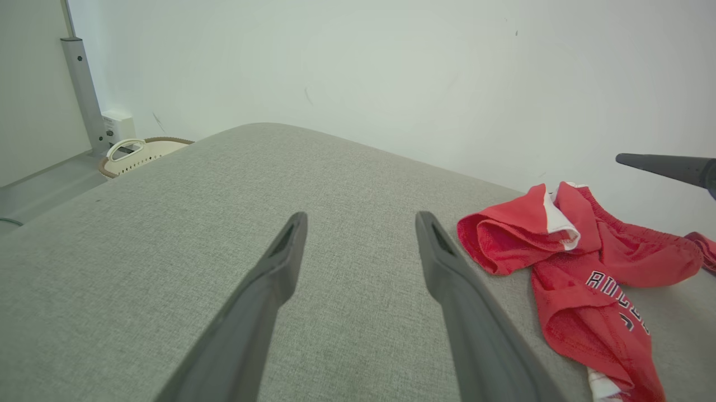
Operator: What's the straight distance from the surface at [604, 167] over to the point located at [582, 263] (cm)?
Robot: Estimated: 44.1 cm.
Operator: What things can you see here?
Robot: I can see a crumpled jersey-like garment with lettering, a large padded-looking surface, a pale basket-like object, a wall, a metal post and dark gripper fingers.
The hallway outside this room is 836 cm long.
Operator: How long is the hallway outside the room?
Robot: 836 cm
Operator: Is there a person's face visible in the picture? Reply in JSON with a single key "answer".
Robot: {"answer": "no"}
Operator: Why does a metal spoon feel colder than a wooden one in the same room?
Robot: Metal conducts heat away from your hand faster than wood does.
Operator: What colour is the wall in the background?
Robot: The wall is white.
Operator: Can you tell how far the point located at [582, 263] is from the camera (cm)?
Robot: Roughly 24.7 cm.
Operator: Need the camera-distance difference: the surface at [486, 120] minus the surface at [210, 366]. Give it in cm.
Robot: by 50.5 cm
